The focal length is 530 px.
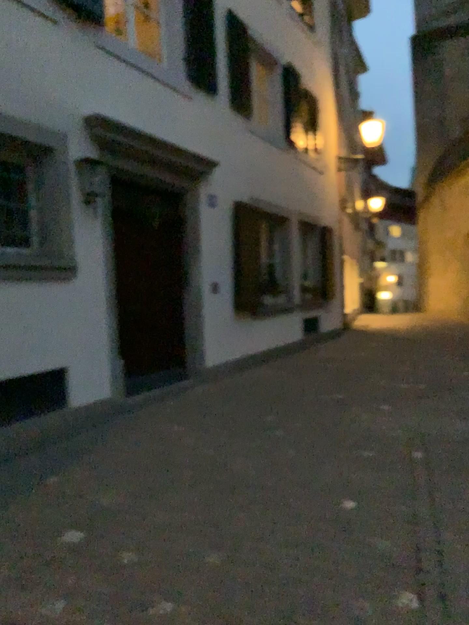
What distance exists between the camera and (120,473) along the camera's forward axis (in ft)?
11.8

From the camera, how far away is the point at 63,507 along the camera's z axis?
3113 millimetres

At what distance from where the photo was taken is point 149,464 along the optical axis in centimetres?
376

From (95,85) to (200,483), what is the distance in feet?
11.6

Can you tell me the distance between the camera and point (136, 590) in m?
2.30

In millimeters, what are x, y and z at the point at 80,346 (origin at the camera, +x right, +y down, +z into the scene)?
(-1342, 360, 4641)

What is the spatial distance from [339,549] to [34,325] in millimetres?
2890

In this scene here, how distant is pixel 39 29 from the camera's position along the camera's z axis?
4.20m

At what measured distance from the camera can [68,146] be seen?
4.53 m

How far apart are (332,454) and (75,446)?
1989 mm

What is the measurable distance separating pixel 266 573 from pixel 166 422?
2489 mm

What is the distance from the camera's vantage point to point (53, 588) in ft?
7.63

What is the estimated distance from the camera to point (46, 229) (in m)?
4.43

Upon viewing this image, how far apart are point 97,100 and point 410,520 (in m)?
4.16

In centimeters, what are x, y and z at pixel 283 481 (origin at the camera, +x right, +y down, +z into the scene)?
(33, 114, 345)

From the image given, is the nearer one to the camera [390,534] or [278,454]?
[390,534]

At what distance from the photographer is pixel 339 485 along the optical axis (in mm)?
3369

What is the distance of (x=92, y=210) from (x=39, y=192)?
0.49m

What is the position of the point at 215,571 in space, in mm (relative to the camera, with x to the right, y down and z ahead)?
(-85, 1224, 2434)
